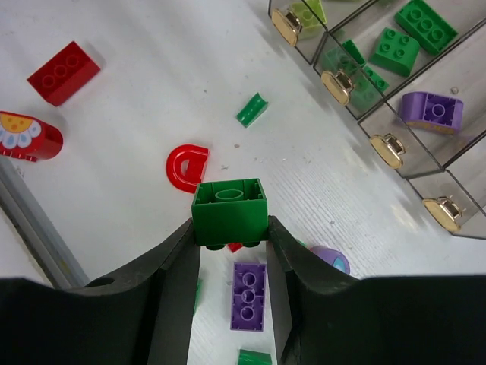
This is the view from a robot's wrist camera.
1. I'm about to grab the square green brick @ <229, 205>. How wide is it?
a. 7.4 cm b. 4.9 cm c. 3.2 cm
c.
